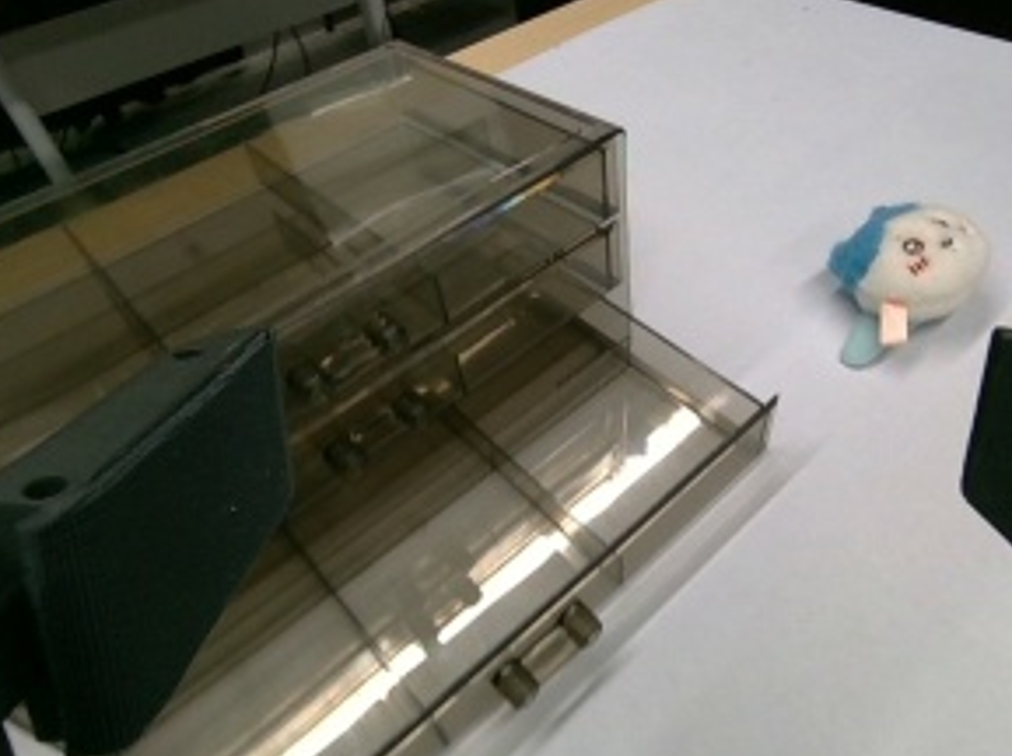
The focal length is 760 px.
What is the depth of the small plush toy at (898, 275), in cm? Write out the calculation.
Real span ≈ 4.9 cm
Edge pixels: (865, 224), (928, 320)
Apparent span = √((928 - 865)² + (320 - 224)²) = 115 px
Depth = focal length · real span / apparent span = 760 · 4.9 / 115 = 32.4 cm
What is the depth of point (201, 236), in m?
0.273
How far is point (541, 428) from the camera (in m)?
0.297
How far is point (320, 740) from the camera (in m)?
0.221
